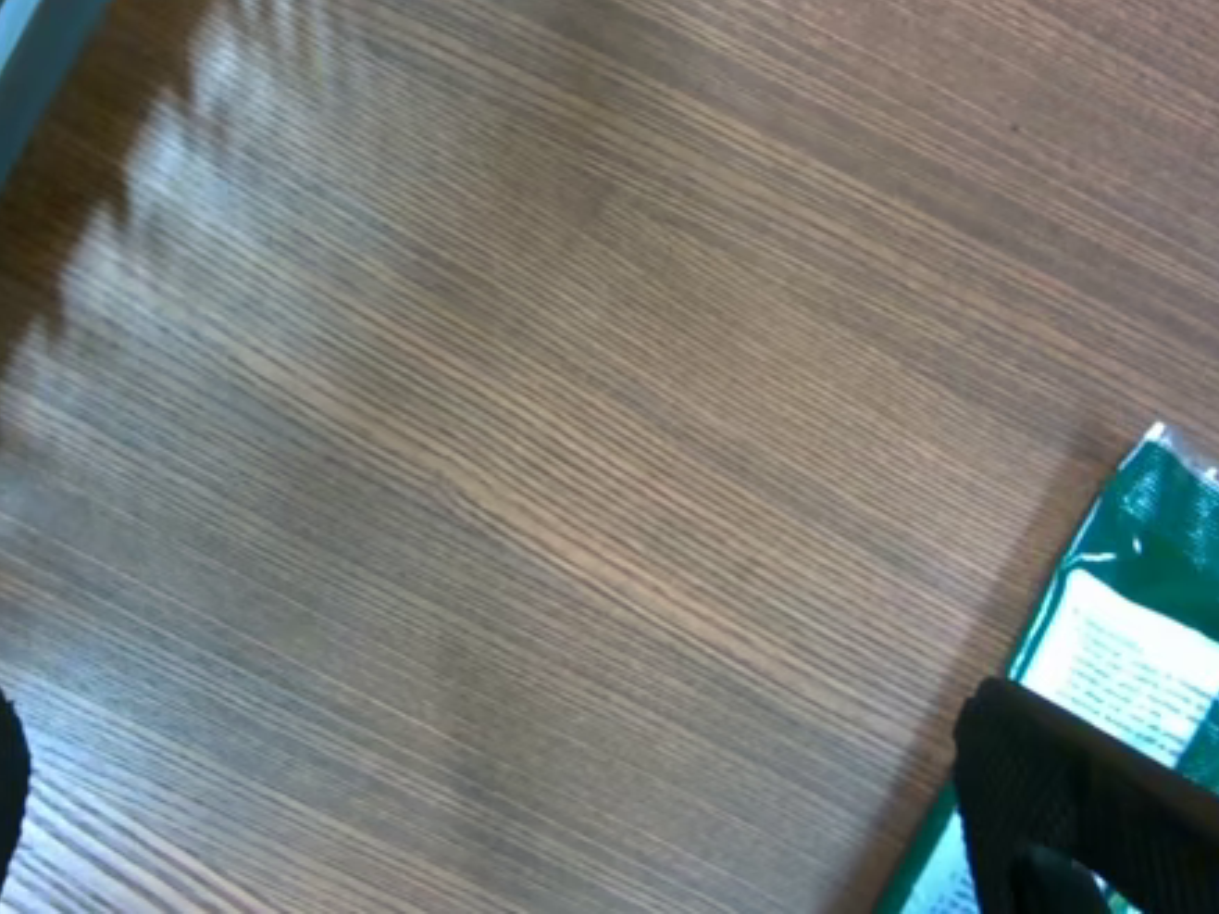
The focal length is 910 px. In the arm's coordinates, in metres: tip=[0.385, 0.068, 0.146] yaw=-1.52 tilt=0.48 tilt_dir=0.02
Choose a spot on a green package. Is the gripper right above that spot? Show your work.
Green package: pixel (1200, 640)
Spot straight below the gripper: (483, 548)
Gap right in the image ≈ 0.203 m
Gap up in the image ≈ -0.024 m
Image right, in the arm's axes = (cos(yaw), sin(yaw)) = (cos(-1.52), sin(-1.52)) = (0.051, -0.999)
Image up, in the arm's axes = (-sin(yaw), cos(yaw)) = (0.999, 0.051)
Move = gap right × image right + gap up × image up = 0.203 × (0.051, -0.999) + (-0.024) × (0.999, 0.051) = (-0.014, -0.204) m
Goal = tip + move = (0.385, 0.068) + (-0.014, -0.204) = (0.371, -0.136) m
Distance to move = √((-0.014)² + (-0.204)²) = 0.204 m
Lined up (within 0.02 m)? 0.204 ≥ 0.02, so no
